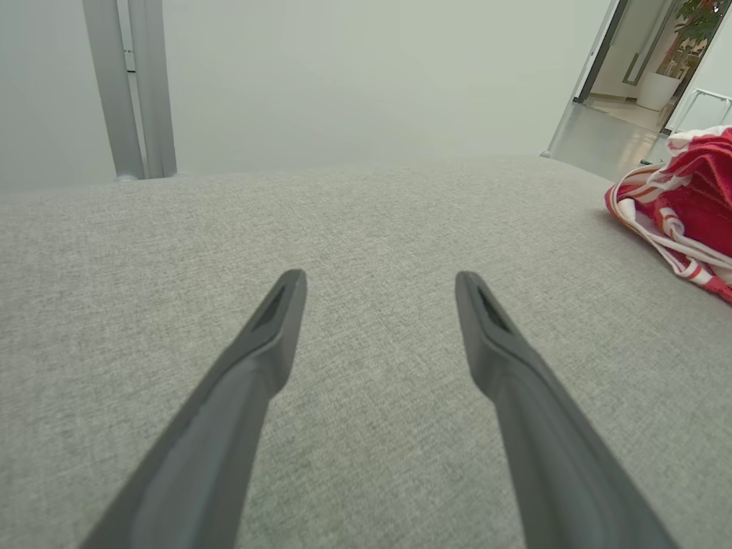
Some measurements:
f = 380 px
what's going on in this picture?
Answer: two grey gripper fingers reach over a speckled grey surface, with a crumpled red and white cloth on the right, a pale panel behind and a potted plant in the background.
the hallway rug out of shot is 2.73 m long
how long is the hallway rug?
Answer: the hallway rug is 2.73 m long.
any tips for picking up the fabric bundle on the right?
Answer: pinch a raised fold of the cloth with both fingers and lift it slowly so the loose cords don't snag.
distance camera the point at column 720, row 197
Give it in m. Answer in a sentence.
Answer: The scene depth at the point at column 720, row 197 is 0.248 metres.
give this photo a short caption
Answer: gripper over a grey surface beside crumpled fabric
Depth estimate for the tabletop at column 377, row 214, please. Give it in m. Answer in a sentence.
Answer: In this image, the depth of the tabletop at column 377, row 214 is roughly 0.257 metres.
